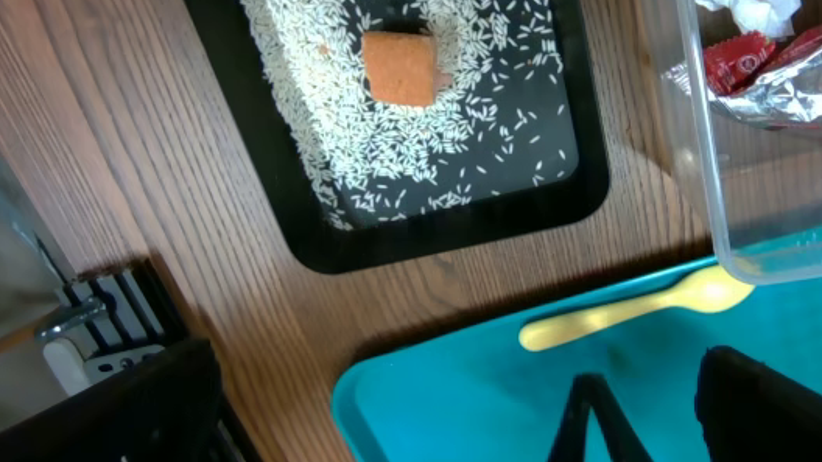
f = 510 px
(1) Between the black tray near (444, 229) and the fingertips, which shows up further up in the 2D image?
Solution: the black tray near (444, 229)
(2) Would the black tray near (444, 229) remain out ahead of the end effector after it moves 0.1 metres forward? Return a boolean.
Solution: true
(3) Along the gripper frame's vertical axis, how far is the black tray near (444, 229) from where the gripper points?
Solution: down by 0.089 metres
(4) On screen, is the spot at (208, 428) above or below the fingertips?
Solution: below
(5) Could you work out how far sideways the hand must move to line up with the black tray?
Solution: left by 0.009 metres
